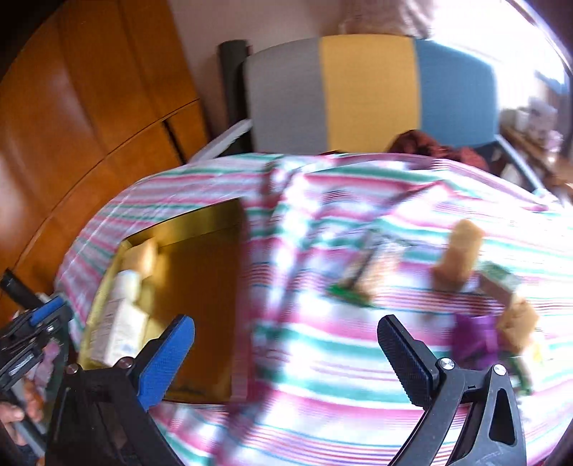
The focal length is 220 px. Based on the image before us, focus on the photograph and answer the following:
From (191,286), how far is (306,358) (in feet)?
0.647

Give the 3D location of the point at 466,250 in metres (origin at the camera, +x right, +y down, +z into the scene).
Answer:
(0.191, 0.000, 0.174)

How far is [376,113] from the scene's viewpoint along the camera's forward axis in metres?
0.691

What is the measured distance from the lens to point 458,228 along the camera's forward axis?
7.51 inches

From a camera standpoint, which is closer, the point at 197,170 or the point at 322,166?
the point at 322,166

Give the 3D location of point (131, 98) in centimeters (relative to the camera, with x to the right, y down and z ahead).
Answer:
(-78.5, -78.0, 71.0)

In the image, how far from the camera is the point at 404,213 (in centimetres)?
29.9

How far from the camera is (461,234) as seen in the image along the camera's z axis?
0.607 feet

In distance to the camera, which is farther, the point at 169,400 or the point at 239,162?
the point at 239,162

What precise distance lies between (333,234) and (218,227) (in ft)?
0.625

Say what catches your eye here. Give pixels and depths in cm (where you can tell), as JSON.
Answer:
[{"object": "purple wrapper", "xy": [476, 338]}, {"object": "green-edged flat packet", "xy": [352, 287], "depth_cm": 23.0}]

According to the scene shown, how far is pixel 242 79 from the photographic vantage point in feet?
2.789

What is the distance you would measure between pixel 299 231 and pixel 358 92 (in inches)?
28.74

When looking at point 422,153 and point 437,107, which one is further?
point 437,107

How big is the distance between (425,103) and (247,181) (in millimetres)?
751

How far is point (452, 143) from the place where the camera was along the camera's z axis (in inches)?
24.09

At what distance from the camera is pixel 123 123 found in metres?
0.733

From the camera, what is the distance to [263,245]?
31.9cm
